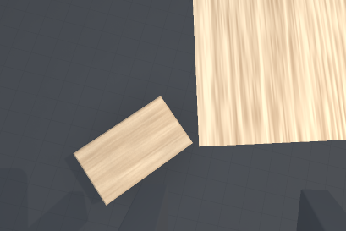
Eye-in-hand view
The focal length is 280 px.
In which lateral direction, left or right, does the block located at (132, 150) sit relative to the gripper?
Left
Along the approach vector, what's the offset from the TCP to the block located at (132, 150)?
3.7 in
